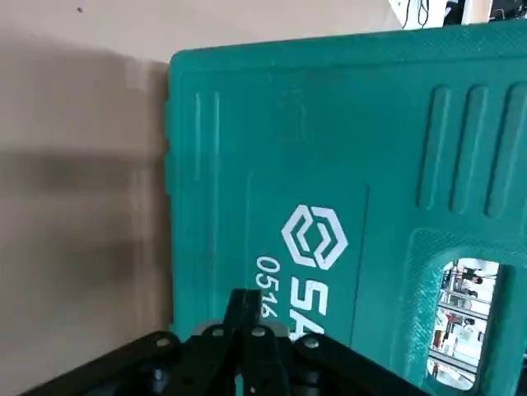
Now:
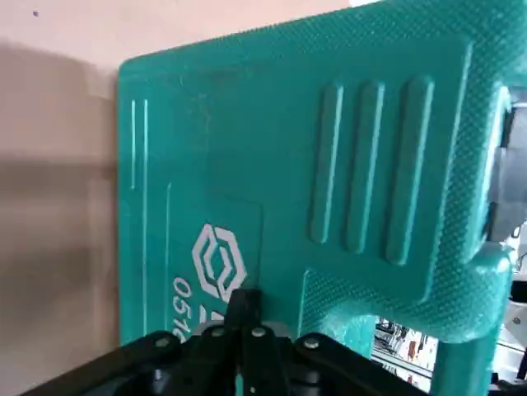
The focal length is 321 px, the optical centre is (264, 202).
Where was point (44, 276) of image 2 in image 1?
[92, 264]
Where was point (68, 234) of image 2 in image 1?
[112, 224]
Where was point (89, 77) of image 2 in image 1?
[128, 71]
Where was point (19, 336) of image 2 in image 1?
[73, 319]
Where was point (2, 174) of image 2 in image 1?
[53, 167]
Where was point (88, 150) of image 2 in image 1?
[129, 142]
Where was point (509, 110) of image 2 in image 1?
out of view
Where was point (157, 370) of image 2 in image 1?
on the gripper
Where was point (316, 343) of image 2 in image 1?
on the gripper
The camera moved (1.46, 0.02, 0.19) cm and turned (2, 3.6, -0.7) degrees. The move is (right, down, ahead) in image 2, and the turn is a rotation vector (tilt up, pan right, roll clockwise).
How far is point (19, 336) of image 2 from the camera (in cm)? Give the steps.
Same point in image 1: (73, 319)
Lens distortion: small
Corrected for the turn = (73, 319) rotated by (-2, -3.6, 0.7) degrees = (40, 334)
Shift in x = 40 - 19 = 21 px
Pixels from centre = 40 - 264 = -224 px
Depth = (focal length * move right - pixels from centre * move ahead) / shift = (321 * 1.46 - (-224) * 0.19) / 21 = (468.66 - (-42.56)) / 21 = 511.22 / 21 = 24.3 cm
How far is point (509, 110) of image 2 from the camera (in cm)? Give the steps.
Same point in image 1: out of view, so can't triangulate
Depth by eye: about 8.9 cm
